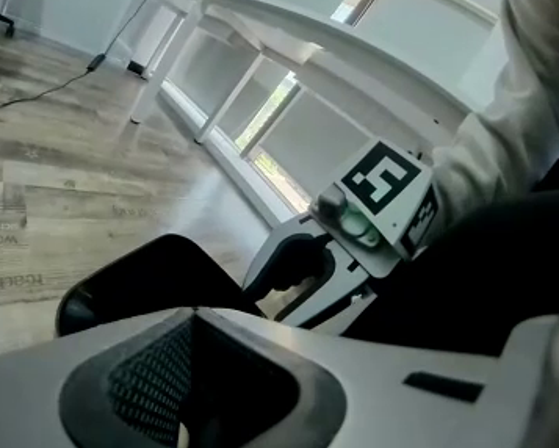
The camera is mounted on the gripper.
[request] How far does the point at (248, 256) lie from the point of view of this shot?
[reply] 36.2 in
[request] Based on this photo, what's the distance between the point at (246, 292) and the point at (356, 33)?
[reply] 24.2 in
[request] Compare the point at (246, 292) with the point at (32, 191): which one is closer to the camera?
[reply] the point at (246, 292)
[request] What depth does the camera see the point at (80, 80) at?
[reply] 32.6 in
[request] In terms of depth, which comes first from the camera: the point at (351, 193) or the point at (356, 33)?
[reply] the point at (351, 193)
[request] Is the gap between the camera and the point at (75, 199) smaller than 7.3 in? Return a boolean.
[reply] false
